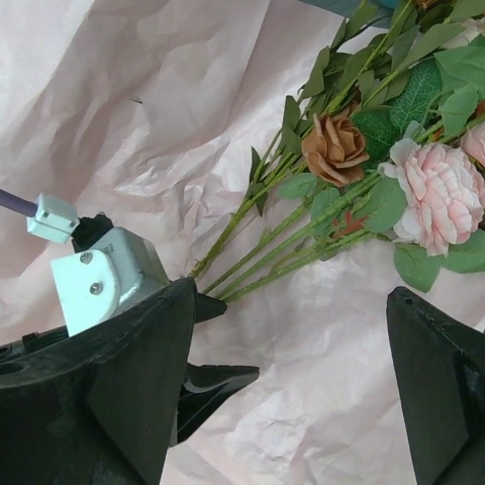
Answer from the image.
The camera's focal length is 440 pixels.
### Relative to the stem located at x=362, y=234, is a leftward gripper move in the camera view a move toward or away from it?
Away from.

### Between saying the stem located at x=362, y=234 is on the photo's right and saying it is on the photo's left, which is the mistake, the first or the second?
The second.

